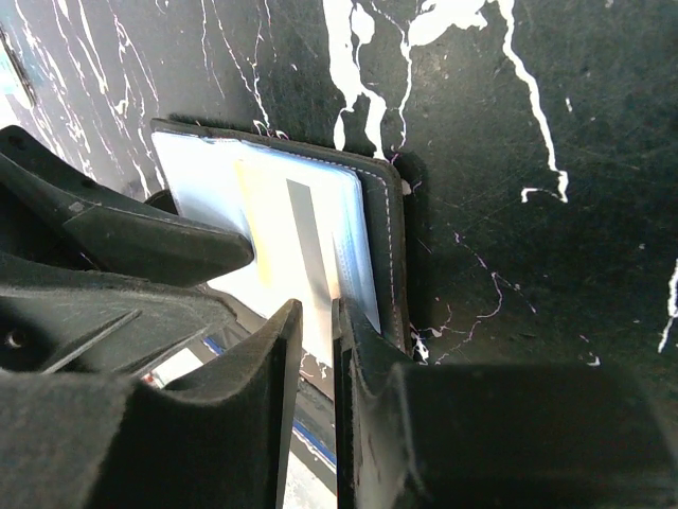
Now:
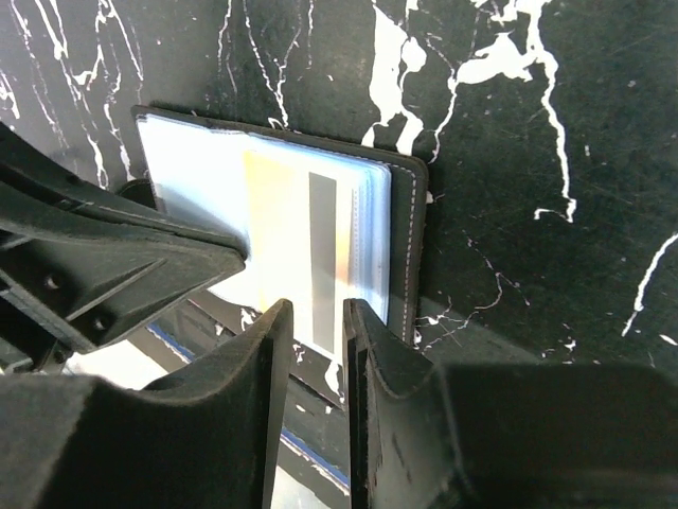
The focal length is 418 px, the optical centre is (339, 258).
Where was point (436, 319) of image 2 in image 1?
[440, 331]
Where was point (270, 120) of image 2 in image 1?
[255, 122]
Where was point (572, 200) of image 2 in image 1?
[562, 173]
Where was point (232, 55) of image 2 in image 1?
[215, 61]
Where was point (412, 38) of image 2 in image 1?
[358, 5]
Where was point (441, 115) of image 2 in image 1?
[401, 88]
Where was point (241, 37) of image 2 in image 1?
[218, 41]
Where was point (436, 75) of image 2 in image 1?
[388, 42]
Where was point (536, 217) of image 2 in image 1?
[524, 200]
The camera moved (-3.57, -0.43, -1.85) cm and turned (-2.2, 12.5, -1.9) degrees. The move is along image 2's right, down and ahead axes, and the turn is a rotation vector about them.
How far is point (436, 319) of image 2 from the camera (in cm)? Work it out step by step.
Same point in image 1: (440, 331)
Lens distortion: small
Corrected for the turn = (440, 331) rotated by (2.2, -12.5, 1.9) degrees = (344, 314)
Shift in x = 344 - 436 = -92 px
Pixels from centre = 344 - 339 = 5 px
Depth = (focal length * move right - pixels from centre * move ahead) / shift = (418 * (-3.57) - 5 * (-1.85)) / (-92) = (-1492.26 - (-9.25)) / (-92) = -1483.01 / (-92) = 16.1 cm
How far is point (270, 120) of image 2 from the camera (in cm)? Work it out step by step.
Same point in image 1: (255, 122)
Lens distortion: small
Corrected for the turn = (255, 122) rotated by (2.2, -12.5, 1.9) degrees = (158, 89)
Shift in x = 158 - 270 = -112 px
Pixels from centre = 158 - 339 = -181 px
Depth = (focal length * move right - pixels from centre * move ahead) / shift = (418 * (-3.57) - (-181) * (-1.85)) / (-112) = (-1492.26 - 334.85) / (-112) = -1827.11 / (-112) = 16.3 cm
